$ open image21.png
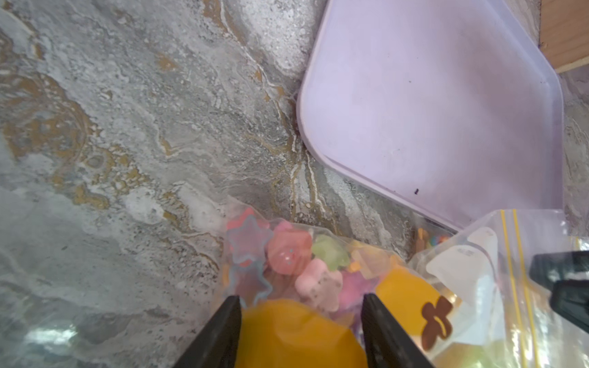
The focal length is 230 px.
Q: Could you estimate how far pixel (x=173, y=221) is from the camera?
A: roughly 11.1 centimeters
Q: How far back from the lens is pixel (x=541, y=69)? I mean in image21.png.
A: roughly 30.6 centimeters
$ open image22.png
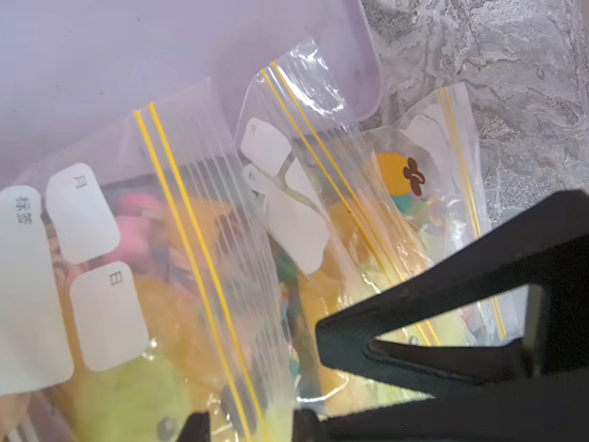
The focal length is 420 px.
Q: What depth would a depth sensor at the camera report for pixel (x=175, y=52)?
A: roughly 21.6 centimeters
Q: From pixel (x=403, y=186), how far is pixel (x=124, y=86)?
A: roughly 15.5 centimeters
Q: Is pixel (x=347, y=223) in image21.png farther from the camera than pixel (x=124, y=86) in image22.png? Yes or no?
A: no
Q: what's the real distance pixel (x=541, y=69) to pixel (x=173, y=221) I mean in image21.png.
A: roughly 48.0 centimeters
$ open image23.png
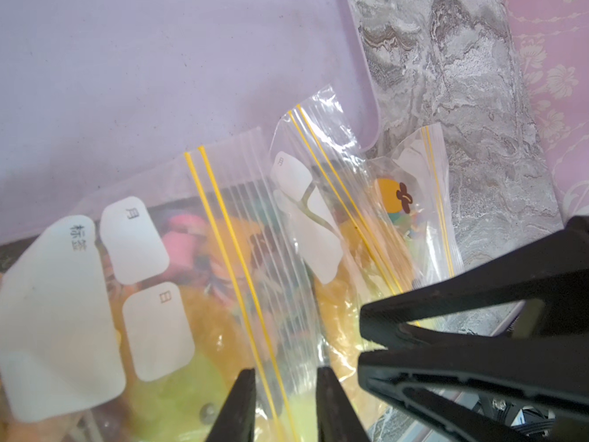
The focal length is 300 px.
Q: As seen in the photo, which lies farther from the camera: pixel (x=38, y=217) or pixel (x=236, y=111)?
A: pixel (x=236, y=111)
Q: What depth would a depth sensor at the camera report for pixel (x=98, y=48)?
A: roughly 15.5 centimeters
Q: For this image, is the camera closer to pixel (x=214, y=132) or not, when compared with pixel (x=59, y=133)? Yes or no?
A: no
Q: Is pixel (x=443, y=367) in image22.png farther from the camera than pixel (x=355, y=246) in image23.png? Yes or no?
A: no
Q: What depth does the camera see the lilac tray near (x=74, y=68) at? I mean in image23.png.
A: roughly 14.8 centimeters
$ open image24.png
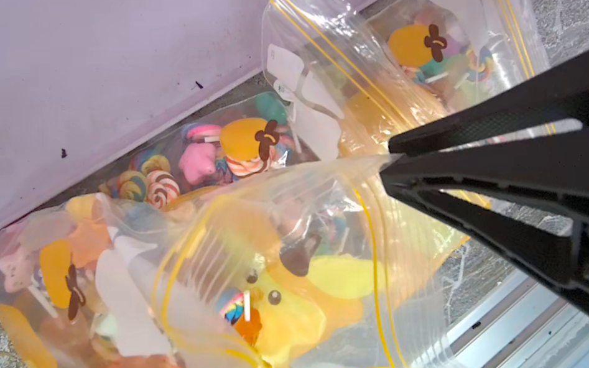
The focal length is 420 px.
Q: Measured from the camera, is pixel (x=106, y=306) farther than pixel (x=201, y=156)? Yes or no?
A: no
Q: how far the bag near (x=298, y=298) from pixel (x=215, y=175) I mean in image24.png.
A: roughly 7.6 centimeters
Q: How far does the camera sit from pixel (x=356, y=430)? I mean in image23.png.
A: roughly 6.9 centimeters
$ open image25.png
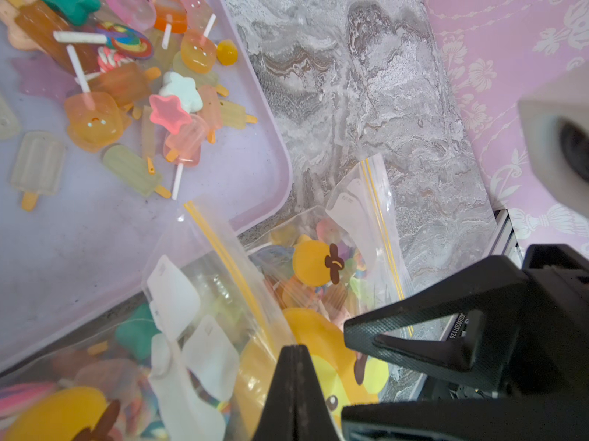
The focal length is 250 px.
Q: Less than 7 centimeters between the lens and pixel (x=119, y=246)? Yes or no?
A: no
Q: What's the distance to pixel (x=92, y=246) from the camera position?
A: roughly 12.2 centimeters
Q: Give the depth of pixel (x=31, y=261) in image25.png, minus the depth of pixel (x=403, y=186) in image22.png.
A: -13.2 centimeters
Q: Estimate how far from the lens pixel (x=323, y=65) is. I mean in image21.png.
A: roughly 14.9 centimeters
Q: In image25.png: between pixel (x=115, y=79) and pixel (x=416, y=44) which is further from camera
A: pixel (x=416, y=44)
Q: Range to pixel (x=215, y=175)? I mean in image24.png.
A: roughly 22.9 centimeters
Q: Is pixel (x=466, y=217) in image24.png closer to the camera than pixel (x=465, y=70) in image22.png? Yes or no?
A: yes
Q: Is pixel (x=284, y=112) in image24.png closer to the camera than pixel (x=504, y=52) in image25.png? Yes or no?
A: yes
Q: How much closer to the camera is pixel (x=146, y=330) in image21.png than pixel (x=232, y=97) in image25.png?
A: 6.9 centimeters
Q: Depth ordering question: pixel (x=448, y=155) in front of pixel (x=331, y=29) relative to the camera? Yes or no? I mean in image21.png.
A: no
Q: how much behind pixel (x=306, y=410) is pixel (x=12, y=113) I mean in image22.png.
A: roughly 7.4 centimeters
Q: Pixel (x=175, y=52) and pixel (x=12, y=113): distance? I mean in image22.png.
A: roughly 8.5 centimeters
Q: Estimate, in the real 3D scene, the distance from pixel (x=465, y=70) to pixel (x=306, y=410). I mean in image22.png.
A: roughly 35.0 centimeters
